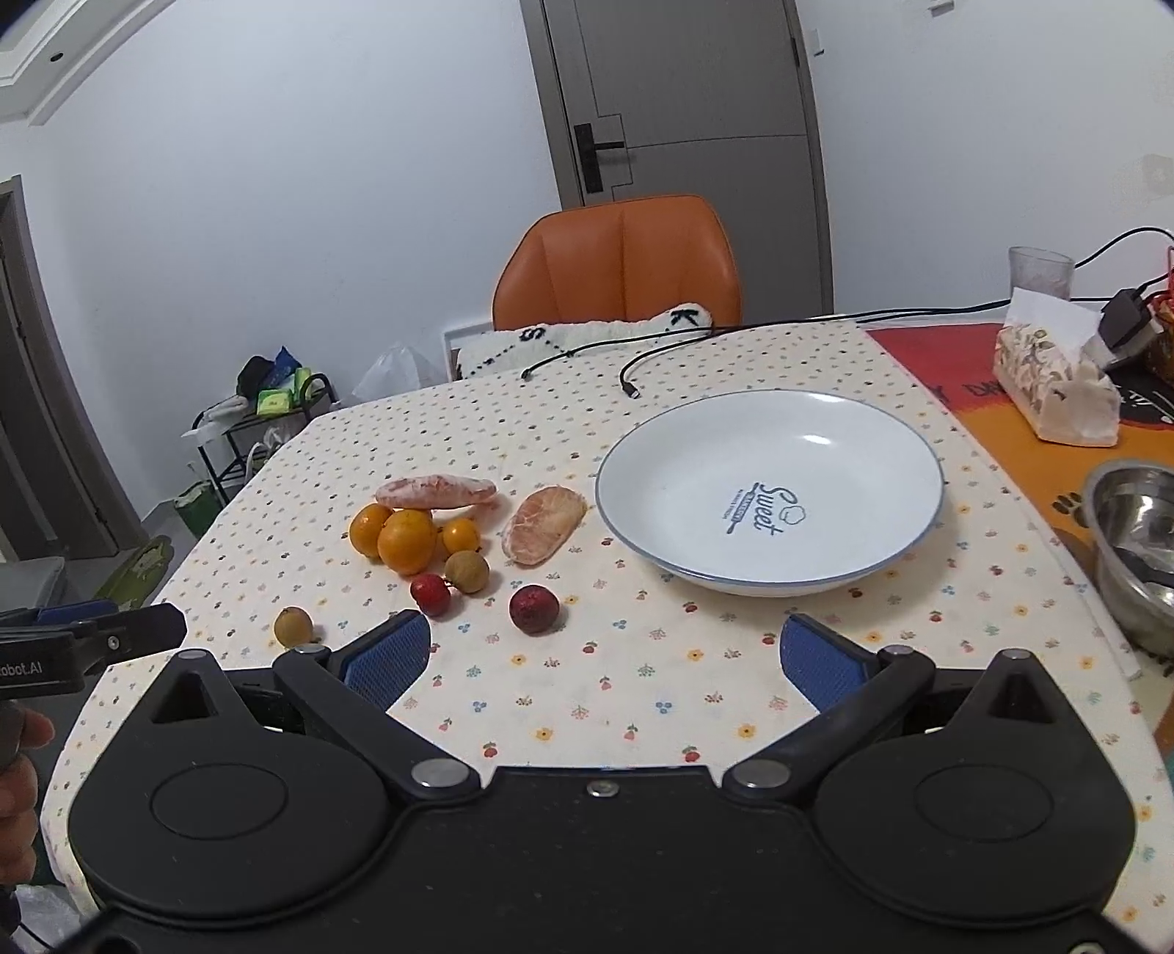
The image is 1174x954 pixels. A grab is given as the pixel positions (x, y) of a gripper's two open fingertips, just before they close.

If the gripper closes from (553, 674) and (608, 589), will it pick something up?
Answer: No

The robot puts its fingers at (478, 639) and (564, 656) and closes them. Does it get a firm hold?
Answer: No

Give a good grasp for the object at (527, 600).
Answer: [[496, 631], [579, 602]]

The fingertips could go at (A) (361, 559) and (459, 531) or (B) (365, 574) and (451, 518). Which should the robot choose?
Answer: A

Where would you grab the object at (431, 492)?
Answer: [[372, 542], [453, 533]]

